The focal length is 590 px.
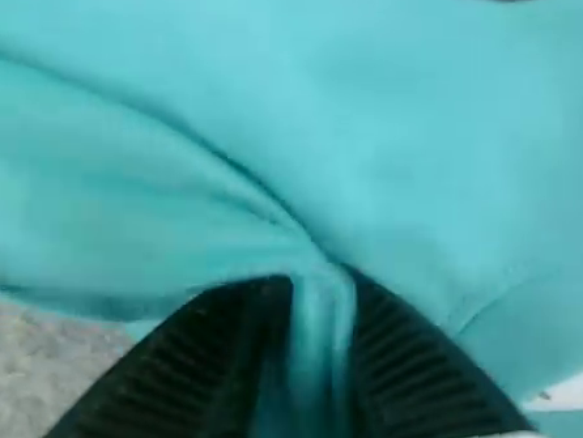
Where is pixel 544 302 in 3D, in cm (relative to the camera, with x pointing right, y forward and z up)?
(5.1, 11.9, -1.7)

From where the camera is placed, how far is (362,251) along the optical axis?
0.122 m

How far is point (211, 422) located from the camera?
8.8 cm

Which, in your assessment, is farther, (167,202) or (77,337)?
(77,337)

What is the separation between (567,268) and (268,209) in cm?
6.1

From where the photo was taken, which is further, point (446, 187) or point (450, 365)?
point (446, 187)

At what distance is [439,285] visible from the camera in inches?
4.83

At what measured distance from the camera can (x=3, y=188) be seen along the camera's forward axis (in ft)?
0.412

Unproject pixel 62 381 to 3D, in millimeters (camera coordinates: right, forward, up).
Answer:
(-61, 165, -43)

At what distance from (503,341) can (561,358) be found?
12 millimetres

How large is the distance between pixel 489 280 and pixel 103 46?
0.089m

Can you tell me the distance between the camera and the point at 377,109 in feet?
0.369

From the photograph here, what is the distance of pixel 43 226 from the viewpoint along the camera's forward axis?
128mm

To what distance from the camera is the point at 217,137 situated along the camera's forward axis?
117mm

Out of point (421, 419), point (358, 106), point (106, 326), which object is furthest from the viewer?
point (106, 326)

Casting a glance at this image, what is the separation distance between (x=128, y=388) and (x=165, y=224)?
39 mm

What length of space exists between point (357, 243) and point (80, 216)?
5.8 cm

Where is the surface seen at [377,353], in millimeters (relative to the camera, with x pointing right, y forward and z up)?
(15, 101, -23)

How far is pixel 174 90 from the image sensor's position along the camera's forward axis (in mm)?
115

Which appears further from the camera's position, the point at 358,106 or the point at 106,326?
the point at 106,326

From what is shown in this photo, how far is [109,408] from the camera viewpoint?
0.089 metres

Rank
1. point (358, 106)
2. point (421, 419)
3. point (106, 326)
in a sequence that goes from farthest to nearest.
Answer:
point (106, 326) > point (358, 106) > point (421, 419)

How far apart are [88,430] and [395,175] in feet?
0.226
